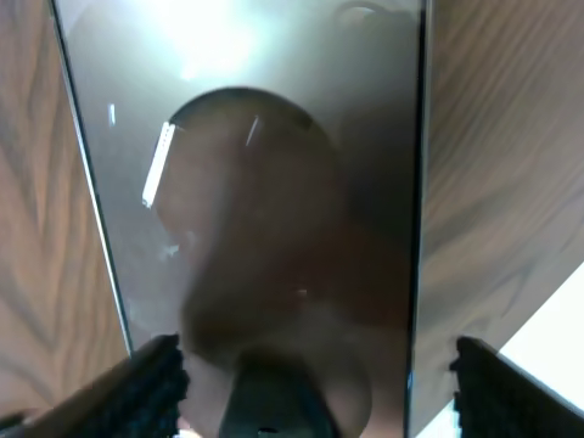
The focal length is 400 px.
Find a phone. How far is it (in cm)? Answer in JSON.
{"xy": [248, 99], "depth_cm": 20.1}
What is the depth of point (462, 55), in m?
0.228
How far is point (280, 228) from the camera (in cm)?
26.8
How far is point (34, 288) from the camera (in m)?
0.235
